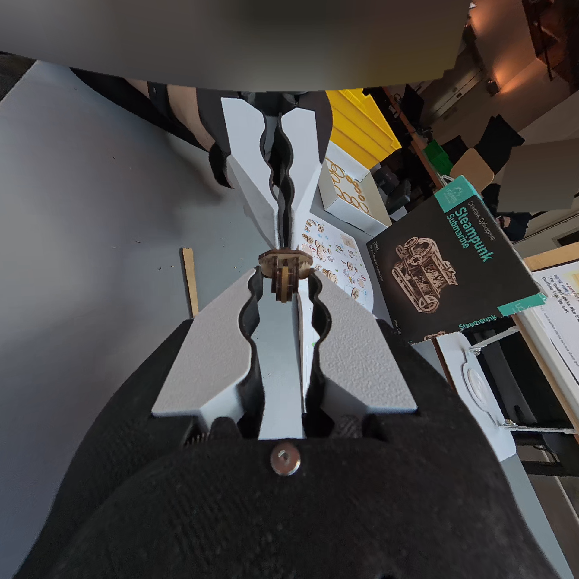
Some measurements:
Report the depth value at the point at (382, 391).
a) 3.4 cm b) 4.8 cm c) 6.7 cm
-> c
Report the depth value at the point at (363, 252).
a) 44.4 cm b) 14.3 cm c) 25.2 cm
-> a
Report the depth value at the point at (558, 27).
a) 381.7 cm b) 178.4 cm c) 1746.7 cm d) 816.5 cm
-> a
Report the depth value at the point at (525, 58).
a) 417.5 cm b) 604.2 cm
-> a
